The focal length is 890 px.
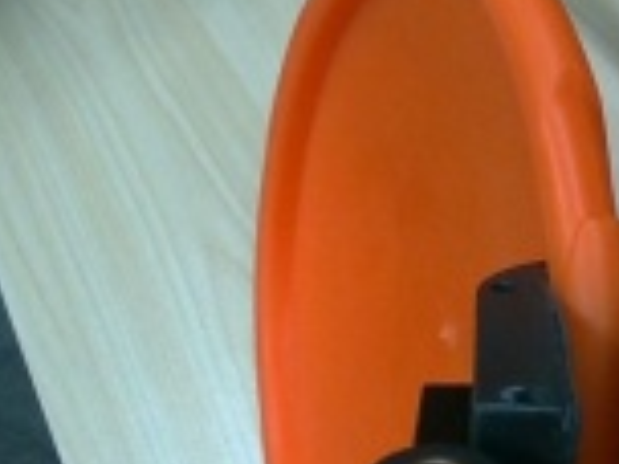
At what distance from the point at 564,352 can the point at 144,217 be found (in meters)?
0.251

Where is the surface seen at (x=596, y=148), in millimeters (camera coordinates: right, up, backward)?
(31, 9, -91)

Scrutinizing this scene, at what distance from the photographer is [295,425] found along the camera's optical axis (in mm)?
236

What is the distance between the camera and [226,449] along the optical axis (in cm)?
26.0

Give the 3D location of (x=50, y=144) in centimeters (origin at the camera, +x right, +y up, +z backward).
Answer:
(-9.2, 3.2, -35.6)

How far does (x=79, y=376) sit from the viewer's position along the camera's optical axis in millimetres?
297

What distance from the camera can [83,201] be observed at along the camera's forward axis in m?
0.334

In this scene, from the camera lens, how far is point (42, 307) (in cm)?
31.8

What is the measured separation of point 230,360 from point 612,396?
0.199 m

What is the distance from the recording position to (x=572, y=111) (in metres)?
0.092

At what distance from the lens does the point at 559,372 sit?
0.248 ft

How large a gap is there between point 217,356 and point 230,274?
0.027 metres

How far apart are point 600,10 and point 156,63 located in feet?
0.548

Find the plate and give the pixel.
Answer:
(417, 234)

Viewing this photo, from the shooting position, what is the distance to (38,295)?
322 mm
